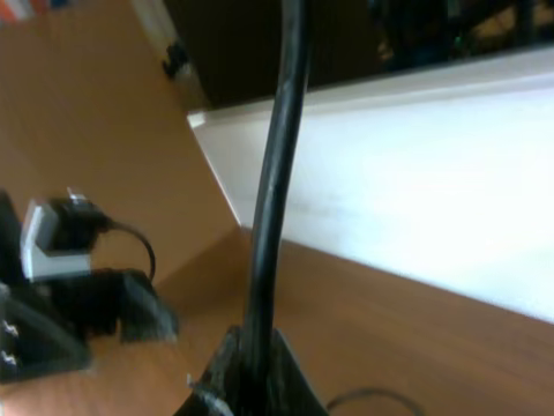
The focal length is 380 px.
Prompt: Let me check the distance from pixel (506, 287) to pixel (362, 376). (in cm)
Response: Around 27.1 cm

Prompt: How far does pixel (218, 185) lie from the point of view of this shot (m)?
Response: Around 1.204 m

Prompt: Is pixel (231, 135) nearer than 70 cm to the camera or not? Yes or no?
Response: No

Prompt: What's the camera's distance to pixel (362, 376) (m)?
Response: Around 0.621 m

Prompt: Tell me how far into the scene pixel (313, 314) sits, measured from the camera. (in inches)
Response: Around 30.9 in

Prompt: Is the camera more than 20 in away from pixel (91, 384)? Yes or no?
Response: Yes

